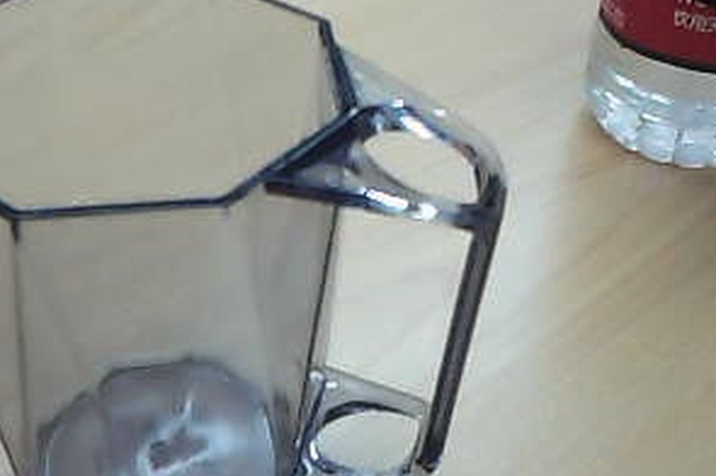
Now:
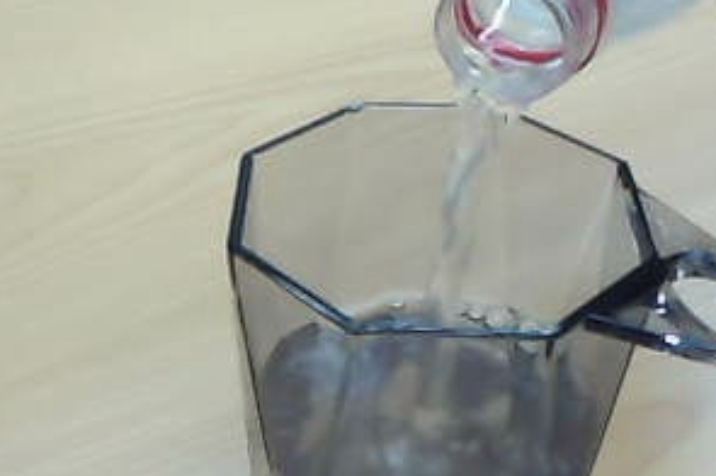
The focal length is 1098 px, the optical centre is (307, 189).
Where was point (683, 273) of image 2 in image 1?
[380, 127]
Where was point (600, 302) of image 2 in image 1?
[285, 163]
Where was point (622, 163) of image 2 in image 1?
[324, 22]
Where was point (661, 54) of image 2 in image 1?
out of view
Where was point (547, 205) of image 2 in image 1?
[259, 74]
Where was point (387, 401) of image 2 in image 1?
[72, 290]
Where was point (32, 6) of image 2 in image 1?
out of view
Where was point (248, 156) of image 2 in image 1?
out of view
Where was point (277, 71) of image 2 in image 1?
out of view
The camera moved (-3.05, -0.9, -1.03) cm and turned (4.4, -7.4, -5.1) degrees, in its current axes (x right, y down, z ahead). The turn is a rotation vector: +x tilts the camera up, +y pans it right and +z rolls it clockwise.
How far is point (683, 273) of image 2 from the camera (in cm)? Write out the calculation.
In image 1: (380, 127)
Lens distortion: small
With the camera's turn undone = (380, 127) rotated by (-4.4, 7.4, 5.1) degrees = (526, 224)
Parallax in x = 526 - 683 = -157 px
Pixels from centre = 526 - 307 = 219 px
Depth = (focal length × move right - pixels from centre × move ahead) / parallax = (1098 × (-3.05) - 219 × (-1.03)) / (-157) = (-3348.9 - (-225.57)) / (-157) = -3123.33 / (-157) = 19.9 cm
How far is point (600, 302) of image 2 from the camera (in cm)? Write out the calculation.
In image 1: (285, 163)
Lens distortion: small
With the camera's turn undone = (285, 163) rotated by (-4.4, 7.4, 5.1) degrees = (426, 252)
Parallax in x = 426 - 600 = -174 px
Pixels from centre = 426 - 307 = 119 px
Depth = (focal length × move right - pixels from centre × move ahead) / parallax = (1098 × (-3.05) - 119 × (-1.03)) / (-174) = (-3348.9 - (-122.57)) / (-174) = -3226.33 / (-174) = 18.5 cm
